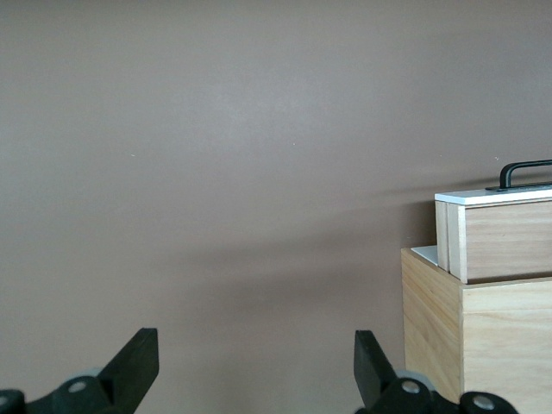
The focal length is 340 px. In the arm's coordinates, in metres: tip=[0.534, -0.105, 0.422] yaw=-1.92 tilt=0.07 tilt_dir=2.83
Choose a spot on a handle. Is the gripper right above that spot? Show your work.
Handle: pixel (506, 172)
Where the gripper would land: (272, 206)
Gap right in the picture ≈ 0.311 m
Gap up in the picture ≈ 0.061 m
Picture right, in the arm's axes = (cos(yaw), sin(yaw)) = (cos(-1.92), sin(-1.92)) = (-0.342, -0.940)
Picture up, in the arm's axes = (-sin(yaw), cos(yaw)) = (0.940, -0.342)
Move = gap right × picture right + gap up × picture up = 0.311 × (-0.342, -0.940) + 0.061 × (0.940, -0.342) = (-0.049, -0.313) m
Goal = tip + move = (0.534, -0.105) + (-0.049, -0.313) = (0.485, -0.418) m
Length of the move = √((-0.049)² + (-0.313)²) = 0.317 m
Lined up (within 0.02 m)? 0.317 ≥ 0.02, so no
